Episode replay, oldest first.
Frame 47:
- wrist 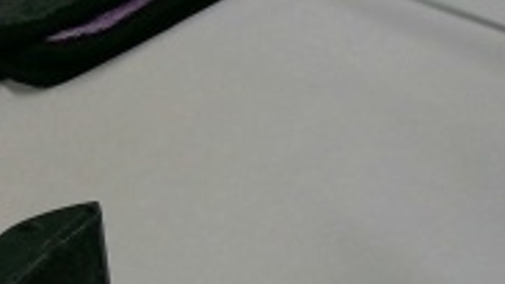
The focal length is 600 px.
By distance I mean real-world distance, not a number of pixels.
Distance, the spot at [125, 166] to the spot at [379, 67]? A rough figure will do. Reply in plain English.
approx 0.10 m

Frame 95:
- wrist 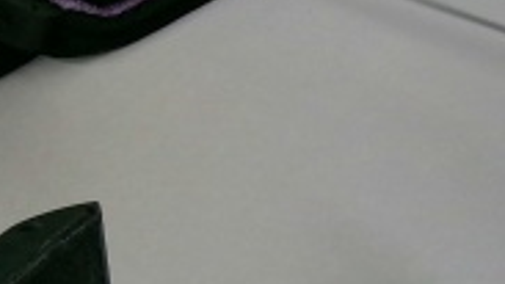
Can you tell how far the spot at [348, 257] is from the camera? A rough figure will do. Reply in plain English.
The camera is 0.16 m from the spot at [348, 257].

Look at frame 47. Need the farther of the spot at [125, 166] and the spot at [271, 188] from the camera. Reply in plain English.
The spot at [125, 166] is more distant.

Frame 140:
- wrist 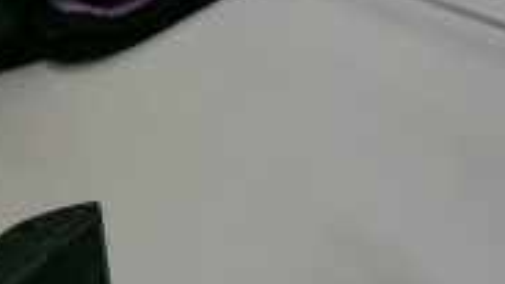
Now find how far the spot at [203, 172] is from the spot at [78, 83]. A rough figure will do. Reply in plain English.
Looks like 0.09 m.

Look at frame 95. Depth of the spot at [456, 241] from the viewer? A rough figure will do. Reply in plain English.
It's roughly 0.16 m from the lens.

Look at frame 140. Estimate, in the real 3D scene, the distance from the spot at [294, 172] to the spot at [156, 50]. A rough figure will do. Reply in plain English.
Roughly 0.10 m in a straight line.

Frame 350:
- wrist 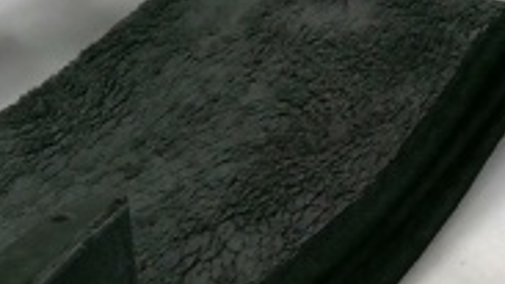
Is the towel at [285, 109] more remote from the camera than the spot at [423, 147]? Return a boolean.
true

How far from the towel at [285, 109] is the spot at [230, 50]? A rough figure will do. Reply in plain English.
roughly 0.04 m

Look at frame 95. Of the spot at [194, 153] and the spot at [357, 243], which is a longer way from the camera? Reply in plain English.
The more distant is the spot at [194, 153].

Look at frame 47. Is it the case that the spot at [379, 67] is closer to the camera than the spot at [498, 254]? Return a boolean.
false

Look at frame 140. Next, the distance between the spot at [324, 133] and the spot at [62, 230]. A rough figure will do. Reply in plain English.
Roughly 0.13 m.

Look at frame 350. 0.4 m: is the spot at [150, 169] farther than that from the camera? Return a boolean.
false

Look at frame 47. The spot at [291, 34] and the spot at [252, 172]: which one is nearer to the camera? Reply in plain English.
The spot at [252, 172] is closer to the camera.

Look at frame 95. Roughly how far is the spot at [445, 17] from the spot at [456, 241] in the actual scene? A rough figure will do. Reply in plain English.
approx 0.10 m

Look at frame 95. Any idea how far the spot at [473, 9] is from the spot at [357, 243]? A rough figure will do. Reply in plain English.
Just about 0.11 m.

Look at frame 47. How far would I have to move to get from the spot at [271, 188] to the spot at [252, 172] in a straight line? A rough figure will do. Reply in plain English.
It comes to 0.01 m.

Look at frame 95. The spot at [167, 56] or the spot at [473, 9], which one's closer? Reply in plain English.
The spot at [473, 9], by the look of it.

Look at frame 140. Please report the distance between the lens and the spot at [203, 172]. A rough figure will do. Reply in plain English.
Roughly 0.21 m from the viewpoint.

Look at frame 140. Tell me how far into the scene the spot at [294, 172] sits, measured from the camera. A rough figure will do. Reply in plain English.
Depth: 0.19 m.

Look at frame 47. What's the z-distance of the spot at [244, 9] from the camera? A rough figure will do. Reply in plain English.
It's 0.27 m away.

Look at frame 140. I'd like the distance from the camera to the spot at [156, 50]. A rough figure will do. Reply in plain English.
0.26 m, roughly.

